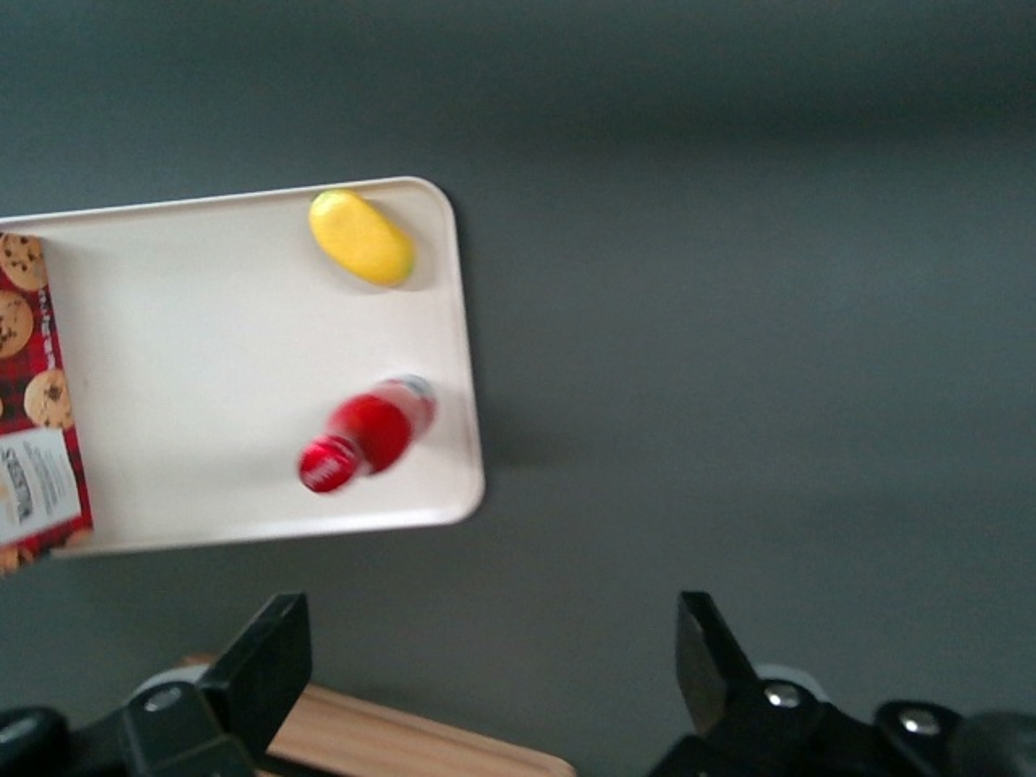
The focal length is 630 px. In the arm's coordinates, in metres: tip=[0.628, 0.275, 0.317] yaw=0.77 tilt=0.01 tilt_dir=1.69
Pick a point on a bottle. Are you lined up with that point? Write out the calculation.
Bottle: pixel (376, 424)
Where the gripper would land: (513, 405)
Gap right in the picture ≈ -0.079 m
Gap up in the picture ≈ 0.007 m, ignoring height (the point only appears below the landing spot because of the viewpoint)
Picture right, in the arm's axes = (cos(yaw), sin(yaw)) = (cos(0.77), sin(0.77)) = (0.718, 0.696)
Picture up, in the arm's axes = (-sin(yaw), cos(yaw)) = (-0.696, 0.718)
Move = gap right × picture right + gap up × picture up = -0.079 × (0.718, 0.696) + 0.007 × (-0.696, 0.718) = (-0.062, -0.050) m
Goal = tip + move = (0.628, 0.275) + (-0.062, -0.050) = (0.566, 0.225) m
Length of the move = √((-0.062)² + (-0.050)²) = 0.080 m
Lined up (within 0.02 m)? 0.080 ≥ 0.02, so no
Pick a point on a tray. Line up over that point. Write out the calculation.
Tray: pixel (217, 335)
Where the gripper would land: (513, 405)
Gap right in the picture ≈ -0.227 m
Gap up in the picture ≈ 0.059 m
Picture right, in the arm's axes = (cos(yaw), sin(yaw)) = (cos(0.77), sin(0.77)) = (0.718, 0.696)
Picture up, in the arm's axes = (-sin(yaw), cos(yaw)) = (-0.696, 0.718)
Move = gap right × picture right + gap up × picture up = -0.227 × (0.718, 0.696) + 0.059 × (-0.696, 0.718) = (-0.204, -0.116) m
Goal = tip + move = (0.628, 0.275) + (-0.204, -0.116) = (0.424, 0.159) m
Length of the move = √((-0.204)² + (-0.116)²) = 0.235 m
Already lined up (within 0.02 m)? 0.235 ≥ 0.02, so no
